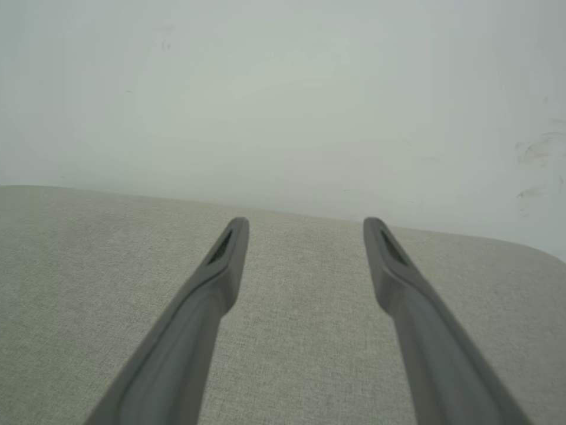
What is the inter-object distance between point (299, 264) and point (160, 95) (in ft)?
1.654

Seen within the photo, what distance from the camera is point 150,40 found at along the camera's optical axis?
0.581 meters

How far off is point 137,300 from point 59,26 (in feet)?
2.164

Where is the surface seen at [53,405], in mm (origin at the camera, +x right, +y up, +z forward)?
(-176, -148, 221)

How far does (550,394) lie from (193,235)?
42.3 cm

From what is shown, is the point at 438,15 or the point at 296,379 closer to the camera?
the point at 296,379

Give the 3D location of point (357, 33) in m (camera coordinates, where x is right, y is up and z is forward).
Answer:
(0.132, 0.319, 0.495)

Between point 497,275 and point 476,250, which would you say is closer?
point 497,275

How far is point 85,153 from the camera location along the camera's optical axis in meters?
0.748

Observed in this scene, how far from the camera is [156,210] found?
1.608 feet

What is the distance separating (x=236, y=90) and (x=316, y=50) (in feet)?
0.582

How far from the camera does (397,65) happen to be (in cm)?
50.3

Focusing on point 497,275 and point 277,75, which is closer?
point 497,275

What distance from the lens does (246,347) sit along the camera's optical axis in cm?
26.1

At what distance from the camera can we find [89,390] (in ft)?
0.753

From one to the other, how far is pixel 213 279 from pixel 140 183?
75.7cm

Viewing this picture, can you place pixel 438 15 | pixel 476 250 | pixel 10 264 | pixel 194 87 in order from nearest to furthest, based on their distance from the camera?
1. pixel 10 264
2. pixel 476 250
3. pixel 438 15
4. pixel 194 87

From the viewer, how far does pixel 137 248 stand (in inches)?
15.23

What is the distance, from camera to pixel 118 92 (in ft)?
2.125

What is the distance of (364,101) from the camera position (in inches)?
21.34

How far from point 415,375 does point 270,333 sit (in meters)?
0.227

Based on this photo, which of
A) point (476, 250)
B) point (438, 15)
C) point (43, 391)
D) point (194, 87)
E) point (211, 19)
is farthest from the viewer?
point (194, 87)

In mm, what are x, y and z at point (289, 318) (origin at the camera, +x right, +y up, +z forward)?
(6, -106, 289)
